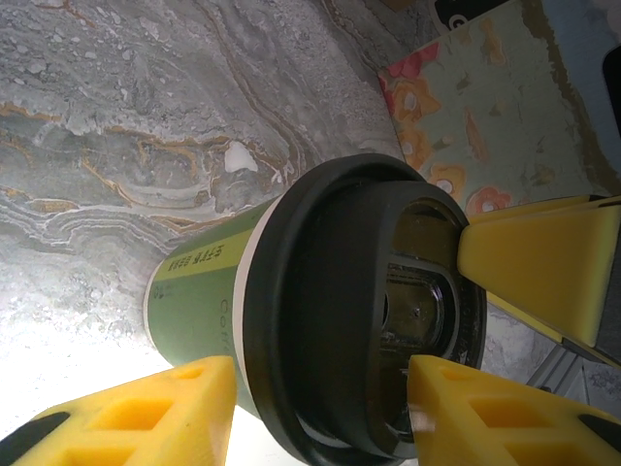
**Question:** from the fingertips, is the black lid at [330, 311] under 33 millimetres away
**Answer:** yes

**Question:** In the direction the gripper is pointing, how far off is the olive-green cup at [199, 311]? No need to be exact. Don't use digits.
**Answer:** twenty-six millimetres

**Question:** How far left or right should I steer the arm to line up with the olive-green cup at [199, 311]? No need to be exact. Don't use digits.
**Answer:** left thirty-seven millimetres

